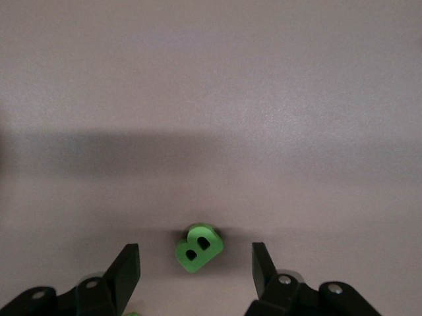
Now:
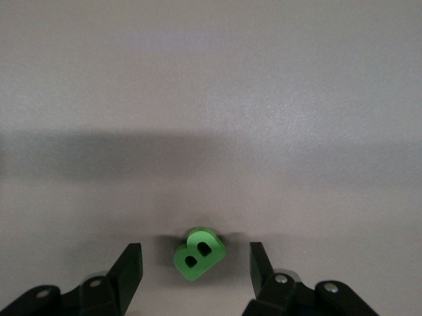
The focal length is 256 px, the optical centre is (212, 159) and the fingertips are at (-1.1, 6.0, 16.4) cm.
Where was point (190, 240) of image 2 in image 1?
[190, 235]
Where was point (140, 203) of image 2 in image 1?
[144, 200]
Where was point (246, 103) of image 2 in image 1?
[242, 108]
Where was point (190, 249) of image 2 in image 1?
[191, 243]
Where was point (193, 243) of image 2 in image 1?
[193, 238]
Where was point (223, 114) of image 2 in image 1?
[220, 118]
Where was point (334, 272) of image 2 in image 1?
[325, 265]
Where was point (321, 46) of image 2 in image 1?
[312, 55]
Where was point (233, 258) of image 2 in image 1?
[230, 251]
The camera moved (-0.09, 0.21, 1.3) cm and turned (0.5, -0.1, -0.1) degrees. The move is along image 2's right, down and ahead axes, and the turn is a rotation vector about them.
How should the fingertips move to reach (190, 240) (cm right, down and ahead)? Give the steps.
Same point in image 1: (190, 235)
Lens distortion: small
Without the rotation = (190, 235) rotated by (-0.5, 0.1, 0.1) degrees = (190, 237)
Disparity in y = 237 - 240 = -3 px, too small to triangulate
Depth by eye ≈ 16.1 cm
Right of the camera = (x - centre x) * depth / focal length = (190 - 212) * 16.1 / 256 = -1.4 cm
Down from the camera = (y - centre y) * depth / focal length = (240 - 159) * 16.1 / 256 = 5.1 cm
Offset = (right, down, depth) - fingertips = (-1.4, 5.1, 16.1) - (-1.1, 6.0, 16.4) = (-0.3, -0.9, -0.3) cm
Between the fingers? yes
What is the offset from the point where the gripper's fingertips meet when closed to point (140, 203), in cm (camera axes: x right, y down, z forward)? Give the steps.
Same point in image 1: (144, 200)
Lens distortion: small
Without the rotation = (144, 200) rotated by (-0.5, 0.1, 0.1) degrees = (144, 202)
Disparity in x = 144 - 140 = 4 px, too small to triangulate
Depth by eye ≈ 16.5 cm
Right of the camera = (x - centre x) * depth / focal length = (140 - 212) * 16.5 / 256 = -4.6 cm
Down from the camera = (y - centre y) * depth / focal length = (203 - 159) * 16.5 / 256 = 2.8 cm
Offset = (right, down, depth) - fingertips = (-4.6, 2.8, 16.5) - (-1.1, 6.0, 16.4) = (-3.5, -3.2, 0.1) cm
Between the fingers? no
